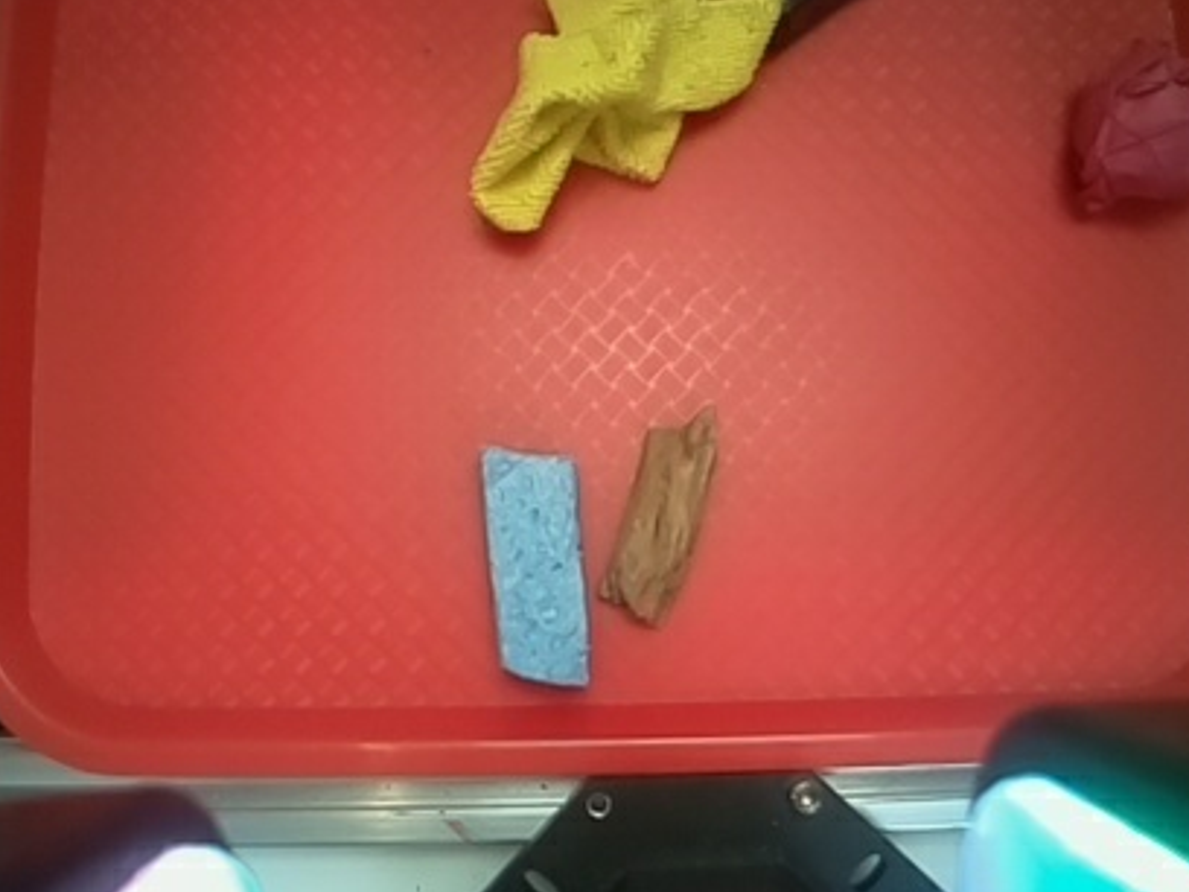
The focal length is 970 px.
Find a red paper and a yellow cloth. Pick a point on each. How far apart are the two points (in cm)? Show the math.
Red paper: pixel (1152, 126), depth ≈ 27.5 cm
Yellow cloth: pixel (610, 65), depth ≈ 27.7 cm
Offset in the image plane ≈ 16.1 cm
Depth offset = 27.7 - 27.5 = 0.2 cm
Total distance = √(offset in the image plane² + depth offset²) = √(16.1² + 0.2²) = 16.1 cm
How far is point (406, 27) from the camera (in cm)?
30.5
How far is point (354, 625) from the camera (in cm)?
28.9
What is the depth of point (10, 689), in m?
0.272
